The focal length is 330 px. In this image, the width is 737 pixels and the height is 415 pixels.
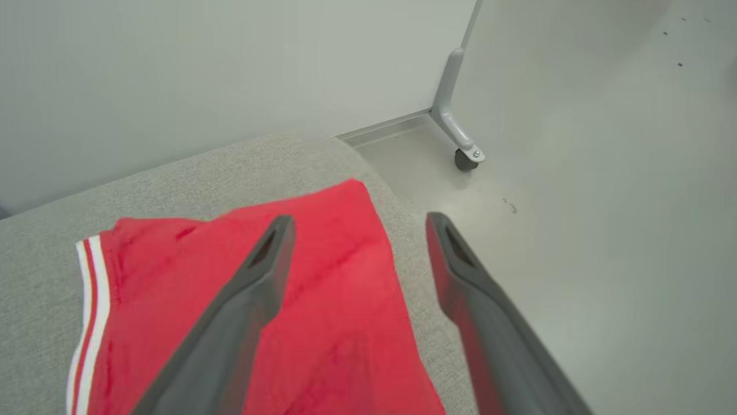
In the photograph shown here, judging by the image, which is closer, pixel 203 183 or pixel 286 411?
pixel 286 411

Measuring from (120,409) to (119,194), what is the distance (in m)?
0.206

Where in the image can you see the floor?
(622, 192)

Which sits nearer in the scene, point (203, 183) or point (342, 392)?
point (342, 392)

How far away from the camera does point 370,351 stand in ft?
0.770

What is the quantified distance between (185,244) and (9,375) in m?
0.144

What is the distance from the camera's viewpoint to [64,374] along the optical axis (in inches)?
8.19

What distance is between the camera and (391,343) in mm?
244

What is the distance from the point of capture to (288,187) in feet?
1.073

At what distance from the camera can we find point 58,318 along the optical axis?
22.7cm

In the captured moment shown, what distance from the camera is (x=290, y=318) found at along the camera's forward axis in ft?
0.750

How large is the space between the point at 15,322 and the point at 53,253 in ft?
0.193

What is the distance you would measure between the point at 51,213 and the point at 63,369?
0.151 m

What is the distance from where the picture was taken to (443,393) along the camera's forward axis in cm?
24.9

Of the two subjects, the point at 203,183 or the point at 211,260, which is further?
the point at 203,183

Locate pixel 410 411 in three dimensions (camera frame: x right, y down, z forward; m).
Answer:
(0.027, 0.135, 0.225)

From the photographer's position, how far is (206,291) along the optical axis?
8.51 inches

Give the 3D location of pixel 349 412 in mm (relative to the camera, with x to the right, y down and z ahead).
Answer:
(-12, 128, 210)
